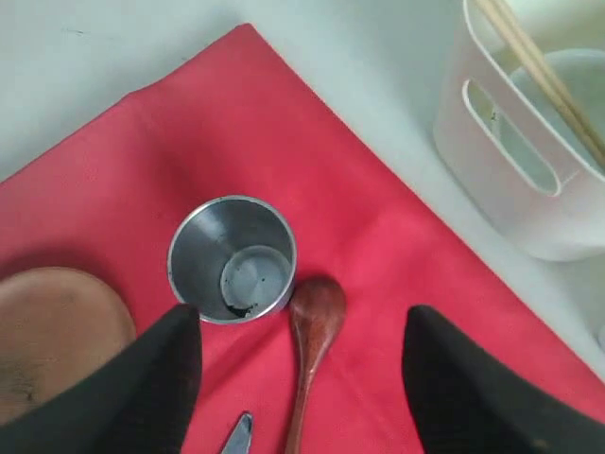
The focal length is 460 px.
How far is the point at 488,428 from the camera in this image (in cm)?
7.3

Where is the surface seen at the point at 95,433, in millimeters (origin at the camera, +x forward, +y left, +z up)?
(64, 28, -31)

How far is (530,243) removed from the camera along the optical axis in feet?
1.035

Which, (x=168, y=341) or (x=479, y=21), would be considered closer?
(x=168, y=341)

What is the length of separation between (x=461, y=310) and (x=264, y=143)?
0.640 ft

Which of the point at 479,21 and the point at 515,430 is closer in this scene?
the point at 515,430

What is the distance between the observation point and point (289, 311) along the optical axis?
334mm

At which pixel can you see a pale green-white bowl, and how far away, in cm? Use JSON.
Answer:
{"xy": [577, 77], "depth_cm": 33.3}

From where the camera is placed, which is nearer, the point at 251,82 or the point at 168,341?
the point at 168,341

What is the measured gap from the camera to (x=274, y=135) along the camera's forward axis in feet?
1.246

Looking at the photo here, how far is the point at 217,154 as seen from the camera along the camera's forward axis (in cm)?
37.9

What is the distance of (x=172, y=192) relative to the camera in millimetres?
372

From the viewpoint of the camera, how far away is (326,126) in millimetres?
378

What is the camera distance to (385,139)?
38.1cm

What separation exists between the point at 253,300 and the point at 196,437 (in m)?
0.097

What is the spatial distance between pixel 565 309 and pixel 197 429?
0.265 m

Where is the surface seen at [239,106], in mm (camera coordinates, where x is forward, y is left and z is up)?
(391, 51, 85)

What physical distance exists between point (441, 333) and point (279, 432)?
0.249 m
